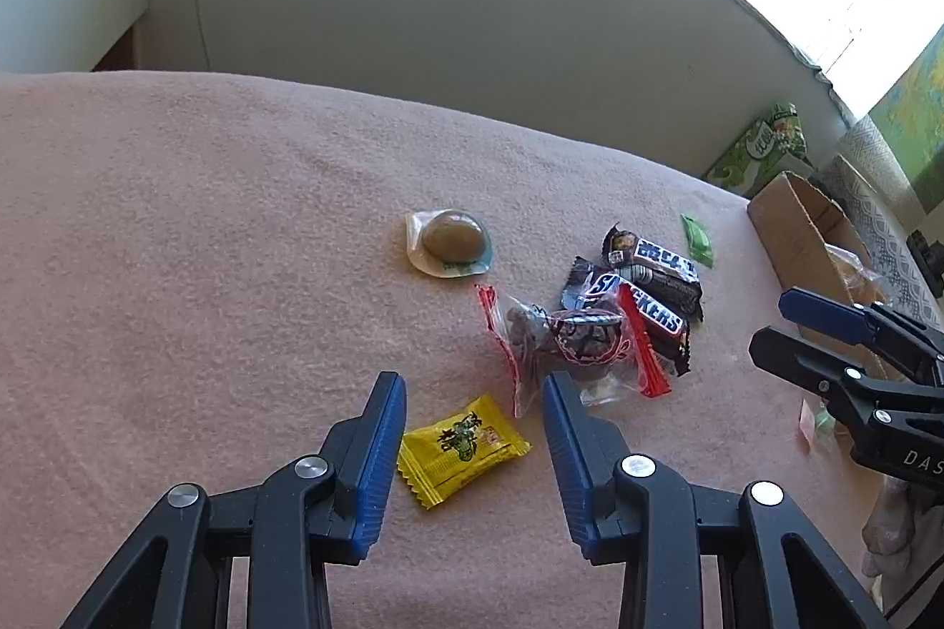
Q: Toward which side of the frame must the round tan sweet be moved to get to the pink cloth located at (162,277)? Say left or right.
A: left
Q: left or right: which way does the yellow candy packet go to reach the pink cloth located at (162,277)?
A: left
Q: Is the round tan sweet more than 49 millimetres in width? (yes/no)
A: no
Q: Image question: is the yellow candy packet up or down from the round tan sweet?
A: down
